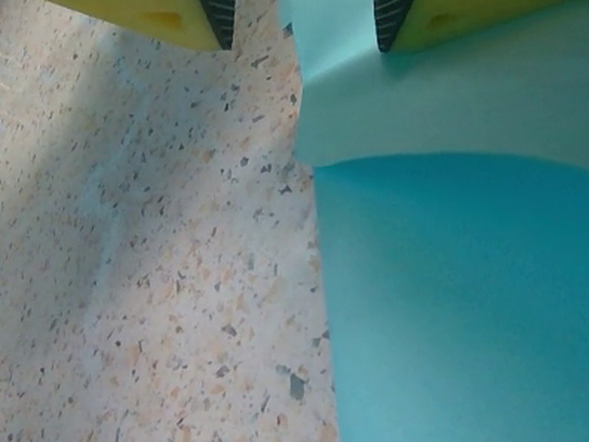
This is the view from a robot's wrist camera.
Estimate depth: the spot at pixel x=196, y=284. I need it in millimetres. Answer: Somewhere near 116 mm.
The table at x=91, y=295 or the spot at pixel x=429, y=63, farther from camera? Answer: The table at x=91, y=295.
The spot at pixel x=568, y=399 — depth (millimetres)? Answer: Depth: 60 mm.
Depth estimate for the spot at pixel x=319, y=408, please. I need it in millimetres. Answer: 84 mm or so.
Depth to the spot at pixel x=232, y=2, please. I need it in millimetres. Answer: Depth: 94 mm.
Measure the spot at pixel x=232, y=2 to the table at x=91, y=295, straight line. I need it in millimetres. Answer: approx 89 mm
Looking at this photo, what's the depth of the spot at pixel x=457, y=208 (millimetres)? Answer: That's 76 mm.
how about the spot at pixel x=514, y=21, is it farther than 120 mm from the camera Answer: No
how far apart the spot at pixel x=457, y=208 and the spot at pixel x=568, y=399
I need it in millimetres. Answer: About 27 mm, straight-line.
